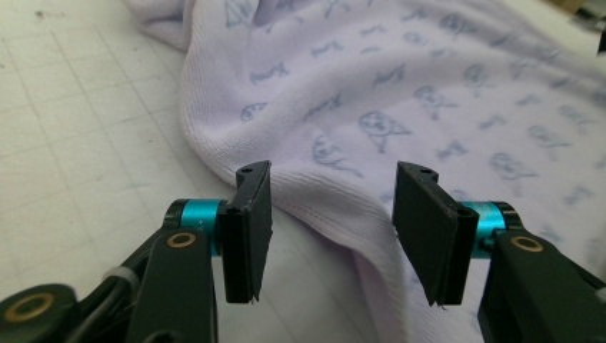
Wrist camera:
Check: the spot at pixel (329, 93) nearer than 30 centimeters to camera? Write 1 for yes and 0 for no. 1
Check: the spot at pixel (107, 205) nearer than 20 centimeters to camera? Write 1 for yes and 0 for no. 1
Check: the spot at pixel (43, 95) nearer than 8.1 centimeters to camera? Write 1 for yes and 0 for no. 0
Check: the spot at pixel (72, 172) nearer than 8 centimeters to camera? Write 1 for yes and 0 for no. 0
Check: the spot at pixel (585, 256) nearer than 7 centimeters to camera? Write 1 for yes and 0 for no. 0
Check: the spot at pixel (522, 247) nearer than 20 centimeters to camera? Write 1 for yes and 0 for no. 1
